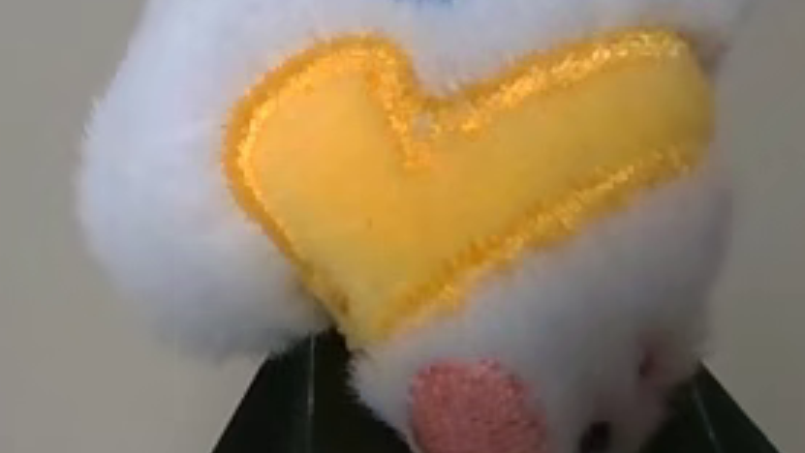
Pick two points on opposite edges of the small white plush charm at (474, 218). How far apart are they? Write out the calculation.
Real size ≈ 4.2 cm
Endpoints: (106, 92), (708, 298)
Apparent size = sqrt((708 - 106)^2 + (298 - 92)^2) = 636 px
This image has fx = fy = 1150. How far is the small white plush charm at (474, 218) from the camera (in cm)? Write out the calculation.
Depth = focal length * real size / apparent size = 1150 * 4.2 / 636 = 7.6 cm
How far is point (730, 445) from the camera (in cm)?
7.0
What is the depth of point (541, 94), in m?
0.067
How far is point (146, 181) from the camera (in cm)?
7.4
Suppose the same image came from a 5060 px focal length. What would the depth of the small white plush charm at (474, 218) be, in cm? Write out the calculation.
Depth = focal length * real size / apparent size = 5060 * 4.2 / 636 = 33.4 cm
